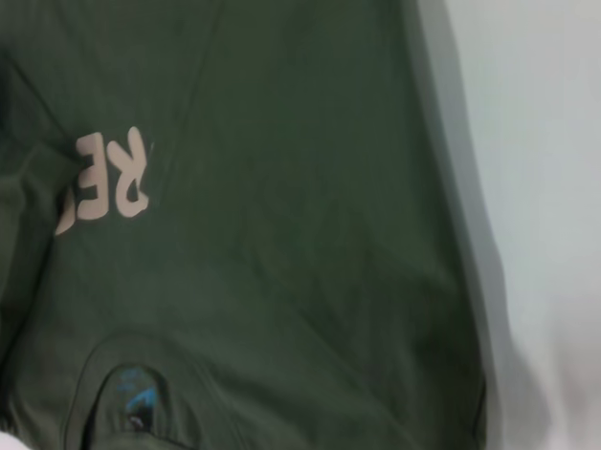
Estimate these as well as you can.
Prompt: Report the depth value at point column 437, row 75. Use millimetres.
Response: 228

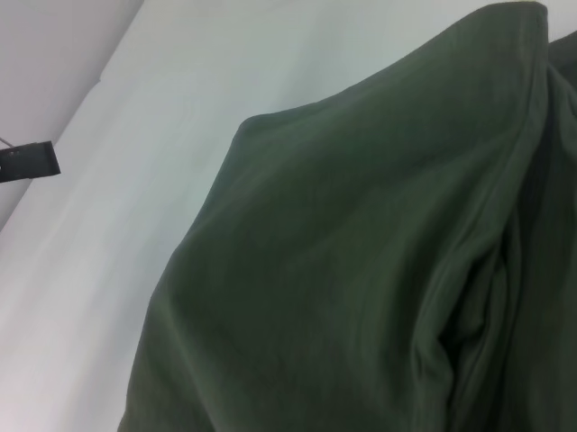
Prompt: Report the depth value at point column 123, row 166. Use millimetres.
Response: 644

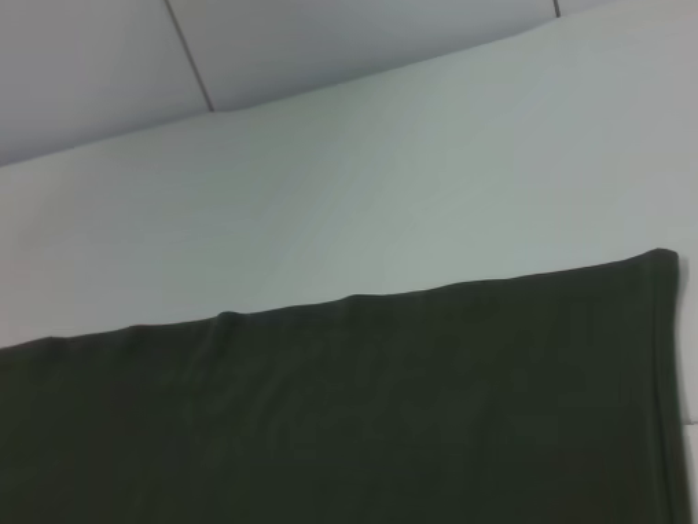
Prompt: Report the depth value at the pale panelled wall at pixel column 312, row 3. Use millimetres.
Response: 841

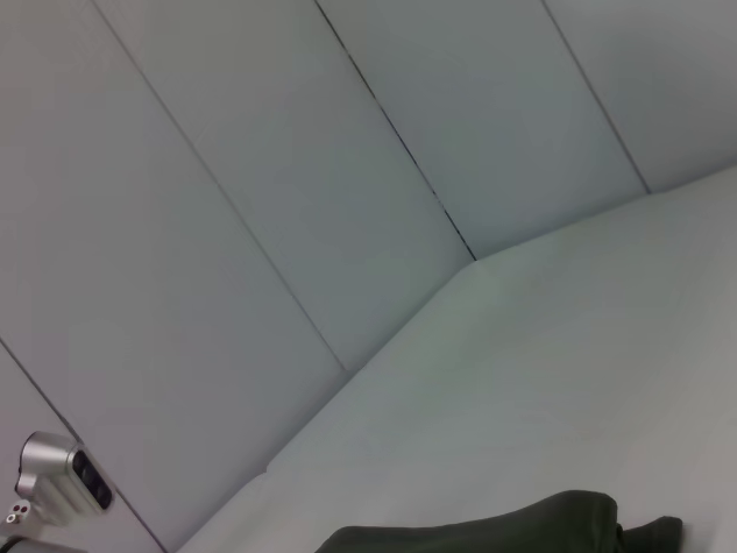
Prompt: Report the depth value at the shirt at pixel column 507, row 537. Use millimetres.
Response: 513

